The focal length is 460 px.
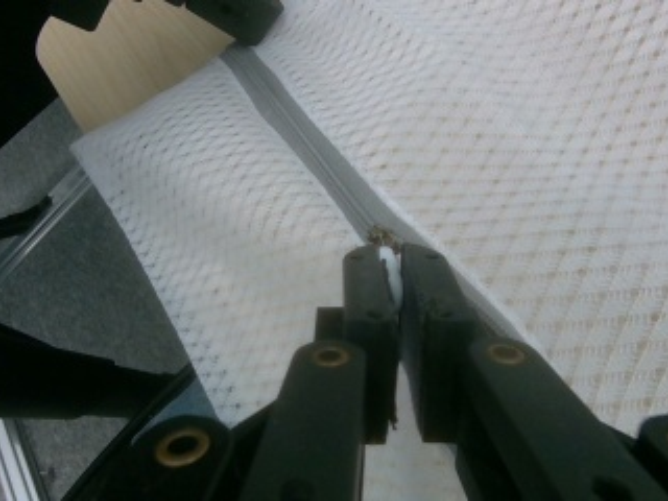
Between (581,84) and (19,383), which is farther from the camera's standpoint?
(19,383)

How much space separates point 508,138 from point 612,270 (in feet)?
0.198

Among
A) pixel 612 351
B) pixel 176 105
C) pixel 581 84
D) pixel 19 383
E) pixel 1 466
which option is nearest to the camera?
pixel 612 351

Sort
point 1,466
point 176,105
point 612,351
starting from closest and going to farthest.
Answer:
point 612,351 → point 176,105 → point 1,466

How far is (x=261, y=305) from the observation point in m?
0.180

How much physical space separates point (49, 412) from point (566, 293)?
372 millimetres

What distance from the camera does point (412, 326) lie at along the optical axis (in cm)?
8.5

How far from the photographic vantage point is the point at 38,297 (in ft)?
3.911

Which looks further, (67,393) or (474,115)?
(67,393)

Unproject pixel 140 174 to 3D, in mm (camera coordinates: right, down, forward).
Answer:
(-88, -35, 209)

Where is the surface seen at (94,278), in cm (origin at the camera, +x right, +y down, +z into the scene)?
(-58.6, 6.9, 112.9)

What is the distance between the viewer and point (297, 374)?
0.066 m

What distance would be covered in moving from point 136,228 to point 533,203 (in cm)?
16.6

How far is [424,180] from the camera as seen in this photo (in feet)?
0.580

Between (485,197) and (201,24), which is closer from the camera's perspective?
(485,197)

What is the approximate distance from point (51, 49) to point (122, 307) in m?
0.880

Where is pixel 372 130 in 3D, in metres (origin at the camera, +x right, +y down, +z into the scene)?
(0.016, -0.050, 0.191)

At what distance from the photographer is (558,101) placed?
16.6 cm

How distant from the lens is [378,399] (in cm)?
7.8

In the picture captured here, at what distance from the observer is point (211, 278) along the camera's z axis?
18.8cm

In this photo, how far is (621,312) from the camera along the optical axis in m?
0.141

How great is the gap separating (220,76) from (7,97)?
1.216 m

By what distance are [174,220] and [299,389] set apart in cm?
15.5
